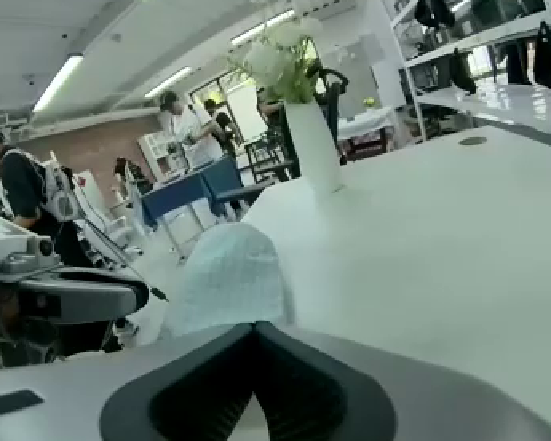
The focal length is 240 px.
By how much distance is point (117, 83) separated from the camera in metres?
3.565

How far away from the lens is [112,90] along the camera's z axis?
3.691 metres

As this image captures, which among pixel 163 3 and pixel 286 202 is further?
pixel 163 3

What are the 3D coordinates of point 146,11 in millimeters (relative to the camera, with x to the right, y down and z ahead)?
(-1543, -2551, 2111)

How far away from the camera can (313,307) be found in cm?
22.8

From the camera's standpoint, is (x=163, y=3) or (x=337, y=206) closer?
(x=337, y=206)

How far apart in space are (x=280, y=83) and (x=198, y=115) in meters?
2.267

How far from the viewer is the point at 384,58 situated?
13.459ft

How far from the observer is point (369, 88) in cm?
440.8

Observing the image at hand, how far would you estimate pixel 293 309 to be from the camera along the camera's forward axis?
23.6 centimetres

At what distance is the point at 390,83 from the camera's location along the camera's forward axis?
429.9 cm

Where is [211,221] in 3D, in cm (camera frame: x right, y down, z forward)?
(-83.6, 1.5, 309.9)

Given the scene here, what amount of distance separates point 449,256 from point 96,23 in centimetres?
342.5

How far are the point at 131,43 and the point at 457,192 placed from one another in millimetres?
4136

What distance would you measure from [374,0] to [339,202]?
557.9 centimetres

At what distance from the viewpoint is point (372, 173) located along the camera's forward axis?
475mm

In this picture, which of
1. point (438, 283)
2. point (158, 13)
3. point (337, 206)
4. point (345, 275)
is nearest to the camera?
point (438, 283)

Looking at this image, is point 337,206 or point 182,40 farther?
point 182,40

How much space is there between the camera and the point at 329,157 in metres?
0.438

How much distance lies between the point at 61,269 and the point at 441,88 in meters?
3.332

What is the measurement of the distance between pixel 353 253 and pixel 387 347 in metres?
0.128

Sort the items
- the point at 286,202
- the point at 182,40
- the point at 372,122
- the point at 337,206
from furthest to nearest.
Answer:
the point at 182,40 > the point at 372,122 > the point at 286,202 > the point at 337,206

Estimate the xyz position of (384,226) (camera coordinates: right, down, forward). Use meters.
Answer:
(0.140, 0.008, 0.301)
